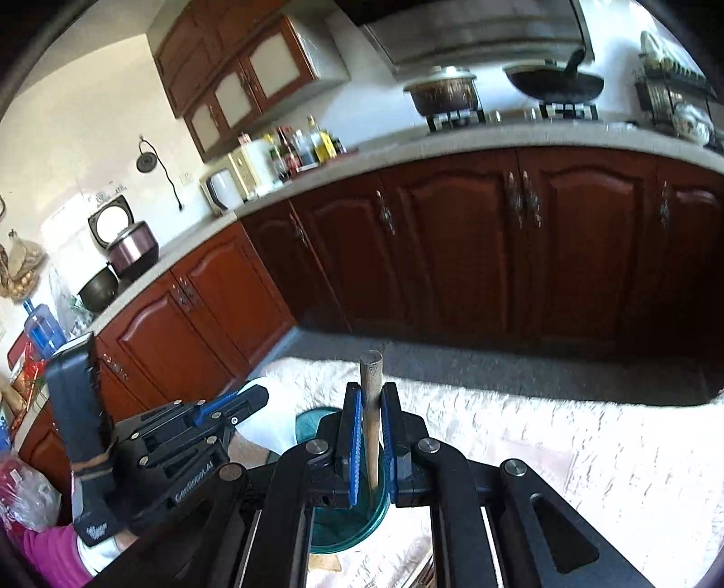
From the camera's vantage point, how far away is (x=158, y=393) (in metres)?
0.933

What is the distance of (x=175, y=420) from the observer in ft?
0.523

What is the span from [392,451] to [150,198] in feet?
6.216

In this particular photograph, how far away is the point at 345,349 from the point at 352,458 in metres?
1.276

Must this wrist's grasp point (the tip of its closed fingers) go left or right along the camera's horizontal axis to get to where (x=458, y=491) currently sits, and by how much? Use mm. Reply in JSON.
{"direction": "right", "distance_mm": 23}

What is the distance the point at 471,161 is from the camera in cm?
61.8

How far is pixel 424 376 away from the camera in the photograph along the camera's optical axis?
107.5 cm

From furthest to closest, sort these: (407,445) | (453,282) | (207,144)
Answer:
(207,144), (453,282), (407,445)

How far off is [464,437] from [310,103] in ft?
5.513

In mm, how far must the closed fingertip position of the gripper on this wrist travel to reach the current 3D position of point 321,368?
303

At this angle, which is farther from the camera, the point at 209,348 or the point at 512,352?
the point at 209,348

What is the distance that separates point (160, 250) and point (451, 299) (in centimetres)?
149.2

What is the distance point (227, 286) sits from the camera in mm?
1192

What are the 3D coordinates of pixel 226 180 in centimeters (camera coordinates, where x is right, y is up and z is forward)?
(-73.0, 73.6, 120.1)

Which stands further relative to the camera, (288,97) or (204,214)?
(204,214)

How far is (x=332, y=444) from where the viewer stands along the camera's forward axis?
0.082 meters

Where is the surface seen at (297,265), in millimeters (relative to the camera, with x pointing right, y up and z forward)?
(-306, 251, 1221)

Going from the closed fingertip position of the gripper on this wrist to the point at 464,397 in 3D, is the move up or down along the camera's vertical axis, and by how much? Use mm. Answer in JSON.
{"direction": "down", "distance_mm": 49}

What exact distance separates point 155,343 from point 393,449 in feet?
4.024

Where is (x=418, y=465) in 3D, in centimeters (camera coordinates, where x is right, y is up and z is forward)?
(1.6, -4.3, 7.4)

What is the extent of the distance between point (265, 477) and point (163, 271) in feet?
3.990

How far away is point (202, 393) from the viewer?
1113 mm

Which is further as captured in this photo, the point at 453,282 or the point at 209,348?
the point at 209,348

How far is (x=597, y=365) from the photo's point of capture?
2.521 feet

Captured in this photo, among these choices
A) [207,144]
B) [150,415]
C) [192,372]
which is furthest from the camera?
[207,144]

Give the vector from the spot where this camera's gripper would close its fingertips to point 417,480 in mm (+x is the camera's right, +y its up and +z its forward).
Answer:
(14, -9, -60)

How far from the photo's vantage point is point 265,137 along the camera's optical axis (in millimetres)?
1169
